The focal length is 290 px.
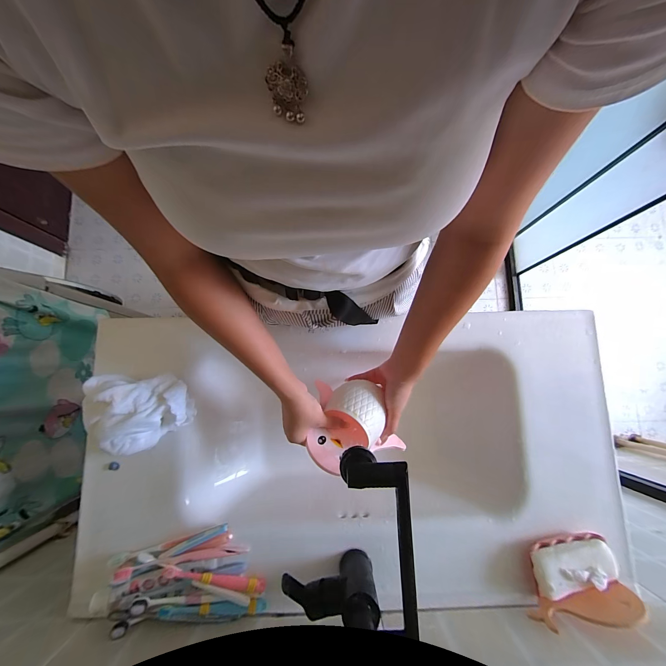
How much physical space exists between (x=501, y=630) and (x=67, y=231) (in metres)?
2.036

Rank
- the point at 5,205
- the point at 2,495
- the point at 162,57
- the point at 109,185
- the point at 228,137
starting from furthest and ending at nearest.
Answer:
the point at 5,205 → the point at 2,495 → the point at 109,185 → the point at 228,137 → the point at 162,57

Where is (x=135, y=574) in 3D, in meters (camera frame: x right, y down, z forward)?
(-0.299, 0.365, 0.442)

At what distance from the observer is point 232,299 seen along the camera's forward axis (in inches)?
14.50

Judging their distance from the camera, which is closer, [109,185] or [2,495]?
[109,185]

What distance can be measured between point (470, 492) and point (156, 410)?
53.6cm

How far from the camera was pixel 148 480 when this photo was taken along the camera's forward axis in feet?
1.626

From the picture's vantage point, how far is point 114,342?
1.809ft

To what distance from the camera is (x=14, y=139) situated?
16.3 cm

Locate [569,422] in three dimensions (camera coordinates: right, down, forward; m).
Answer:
(0.404, 0.152, 0.499)

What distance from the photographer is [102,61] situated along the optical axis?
12.4cm

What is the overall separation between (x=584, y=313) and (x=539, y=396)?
17.3 centimetres

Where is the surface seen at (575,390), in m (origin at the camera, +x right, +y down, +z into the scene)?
(0.417, 0.100, 0.503)

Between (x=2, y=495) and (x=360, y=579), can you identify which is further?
(x=2, y=495)

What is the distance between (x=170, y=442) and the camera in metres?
0.506

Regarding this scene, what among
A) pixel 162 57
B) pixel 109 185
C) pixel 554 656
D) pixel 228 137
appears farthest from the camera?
pixel 554 656

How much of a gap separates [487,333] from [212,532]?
0.569 meters

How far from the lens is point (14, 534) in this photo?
604mm

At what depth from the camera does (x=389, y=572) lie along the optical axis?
1.490 feet

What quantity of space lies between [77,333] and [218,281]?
0.663m

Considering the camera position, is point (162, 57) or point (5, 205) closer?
point (162, 57)

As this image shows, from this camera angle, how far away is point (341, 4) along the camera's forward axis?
4.47 inches

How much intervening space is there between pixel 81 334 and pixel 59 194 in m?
1.081
